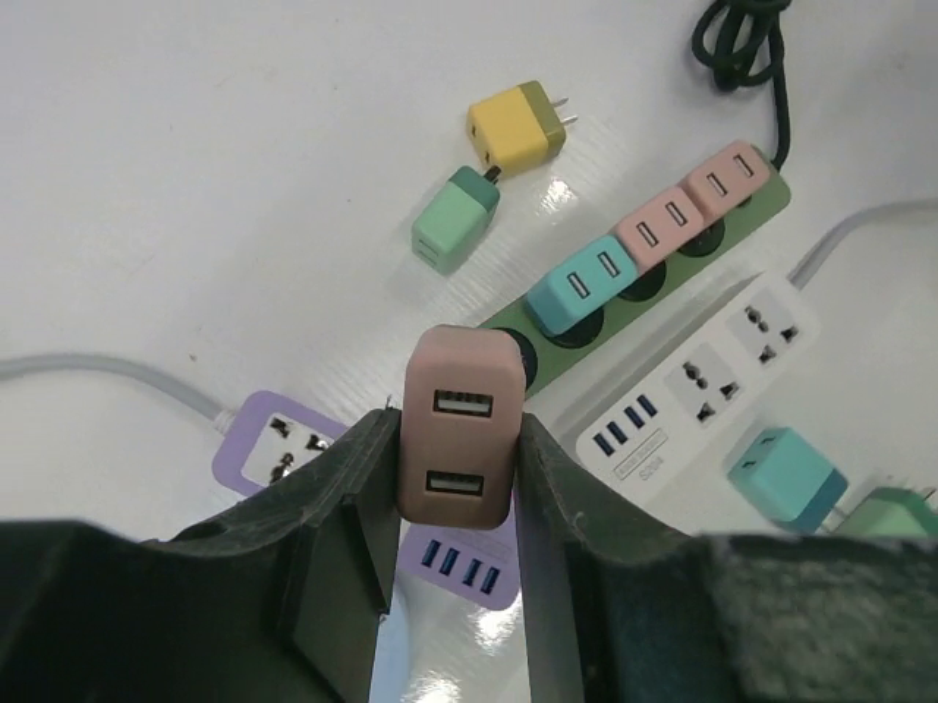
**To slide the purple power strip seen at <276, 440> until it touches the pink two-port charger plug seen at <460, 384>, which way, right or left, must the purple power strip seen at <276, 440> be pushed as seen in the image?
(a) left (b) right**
(b) right

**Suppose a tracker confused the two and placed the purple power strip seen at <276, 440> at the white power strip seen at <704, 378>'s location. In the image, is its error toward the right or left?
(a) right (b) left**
(a) right

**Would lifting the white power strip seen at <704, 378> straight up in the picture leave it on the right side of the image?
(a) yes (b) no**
(a) yes

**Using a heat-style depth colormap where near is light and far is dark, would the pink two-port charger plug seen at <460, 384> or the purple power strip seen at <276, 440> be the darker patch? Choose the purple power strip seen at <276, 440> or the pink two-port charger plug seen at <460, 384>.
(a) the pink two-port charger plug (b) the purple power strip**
(b) the purple power strip

